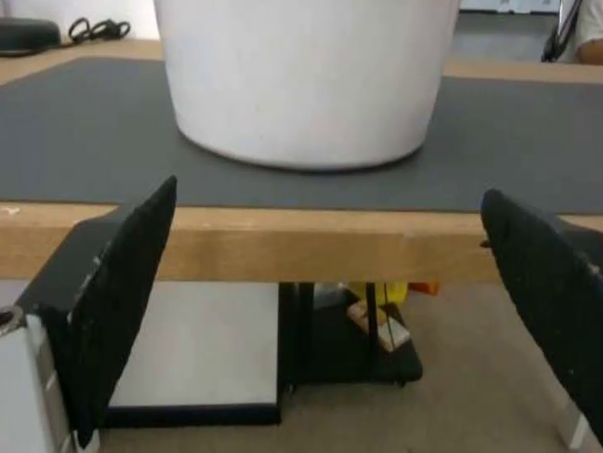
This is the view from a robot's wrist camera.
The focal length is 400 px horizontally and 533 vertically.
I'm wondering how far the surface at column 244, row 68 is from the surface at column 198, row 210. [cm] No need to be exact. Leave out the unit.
7

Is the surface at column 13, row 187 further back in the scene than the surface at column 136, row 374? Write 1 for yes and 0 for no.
0

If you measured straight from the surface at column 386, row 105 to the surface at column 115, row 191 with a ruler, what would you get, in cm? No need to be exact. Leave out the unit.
16

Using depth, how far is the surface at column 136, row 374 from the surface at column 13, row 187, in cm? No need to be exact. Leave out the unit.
93

